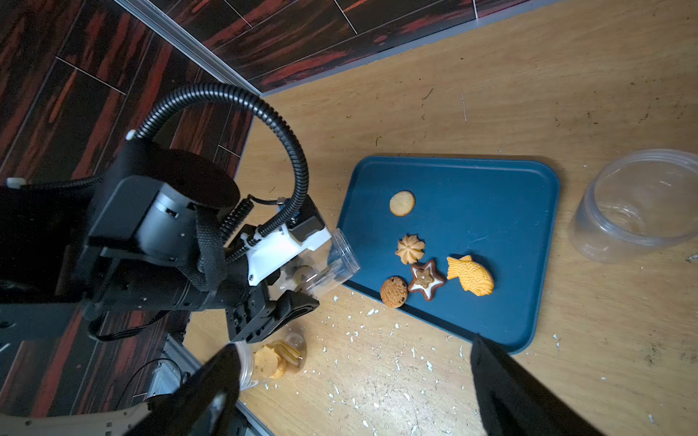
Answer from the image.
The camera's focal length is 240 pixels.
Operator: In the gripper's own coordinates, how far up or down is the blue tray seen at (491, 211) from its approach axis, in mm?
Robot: 51 millimeters down
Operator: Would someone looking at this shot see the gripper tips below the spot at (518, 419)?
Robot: no
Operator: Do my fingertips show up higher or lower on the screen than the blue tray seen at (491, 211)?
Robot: lower
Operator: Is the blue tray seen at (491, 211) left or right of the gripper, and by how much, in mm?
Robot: 180 millimeters to the right
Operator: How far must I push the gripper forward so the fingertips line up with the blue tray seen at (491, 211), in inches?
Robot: 9.1 inches
